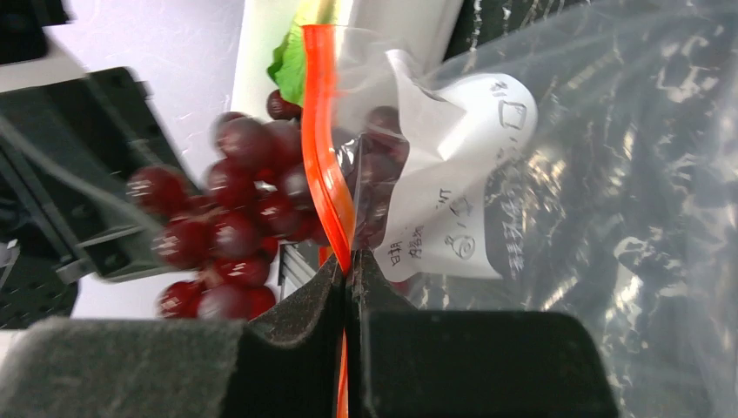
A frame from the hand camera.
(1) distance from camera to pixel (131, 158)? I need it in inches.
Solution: 7.6in
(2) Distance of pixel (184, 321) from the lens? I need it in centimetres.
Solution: 3.3cm
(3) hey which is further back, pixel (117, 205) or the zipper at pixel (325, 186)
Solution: Pixel (117, 205)
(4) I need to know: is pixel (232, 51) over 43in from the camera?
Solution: No
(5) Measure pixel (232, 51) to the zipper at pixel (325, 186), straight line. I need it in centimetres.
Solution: 62.7cm
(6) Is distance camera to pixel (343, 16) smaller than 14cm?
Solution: No
